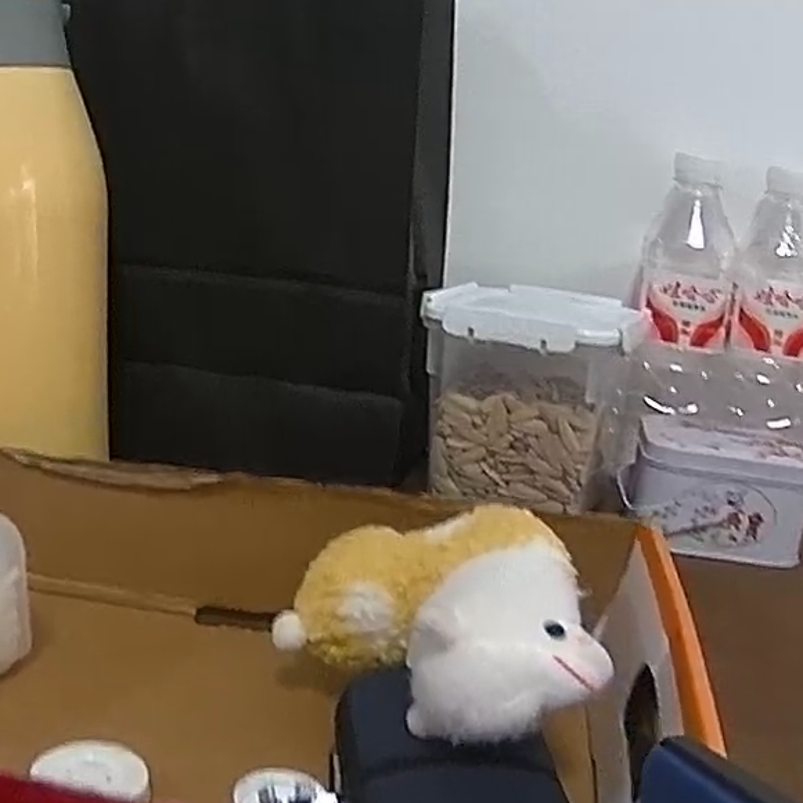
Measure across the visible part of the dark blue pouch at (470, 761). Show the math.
Real size: about 7.3 cm
Opposite edges: (335, 746), (556, 772)
Apparent size = sqrt((556 - 335)^2 + (772 - 746)^2) = 223 px
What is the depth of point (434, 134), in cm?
58.1
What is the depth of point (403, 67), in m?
0.543
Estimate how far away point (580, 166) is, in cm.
64.2
